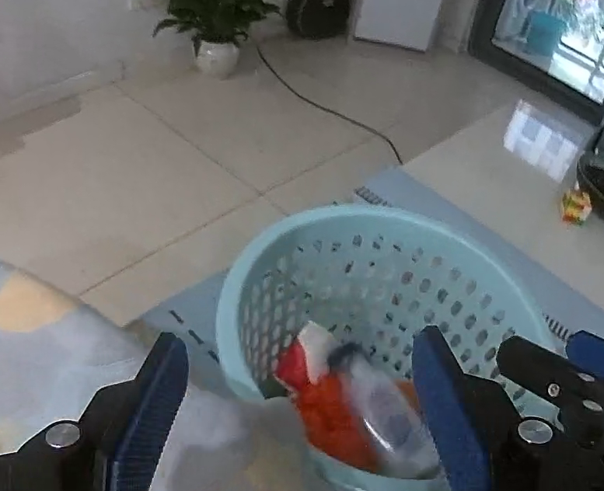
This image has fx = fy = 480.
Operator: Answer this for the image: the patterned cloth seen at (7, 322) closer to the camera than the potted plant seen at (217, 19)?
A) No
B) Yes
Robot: B
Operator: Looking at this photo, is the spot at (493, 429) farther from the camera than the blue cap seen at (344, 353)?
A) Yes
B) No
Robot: B
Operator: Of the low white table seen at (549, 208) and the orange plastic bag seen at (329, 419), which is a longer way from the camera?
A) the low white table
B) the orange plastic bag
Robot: A
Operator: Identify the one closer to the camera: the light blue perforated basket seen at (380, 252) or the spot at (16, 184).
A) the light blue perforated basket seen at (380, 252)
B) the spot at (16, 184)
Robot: A
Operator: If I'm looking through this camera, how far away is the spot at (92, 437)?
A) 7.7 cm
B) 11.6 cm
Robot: A
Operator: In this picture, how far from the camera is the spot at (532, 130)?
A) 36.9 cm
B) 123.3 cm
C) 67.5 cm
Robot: B
